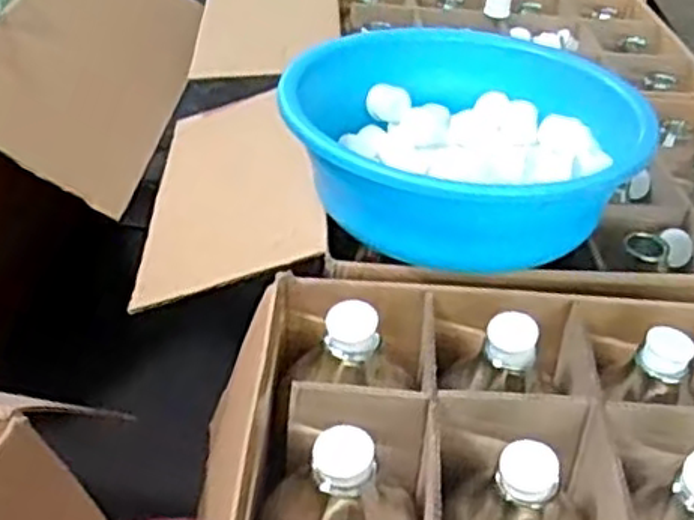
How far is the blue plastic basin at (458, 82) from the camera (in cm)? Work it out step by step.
Opposite edges: (278, 110), (657, 147)
True span ≈ 40.7 cm
Span in pixels = √((657 - 278)² + (147 - 110)²) = 381 px
Focal length ≈ 870 px
Depth = focal length × true span / span in pixels = 870 × 40.7 / 381 = 92.9 cm
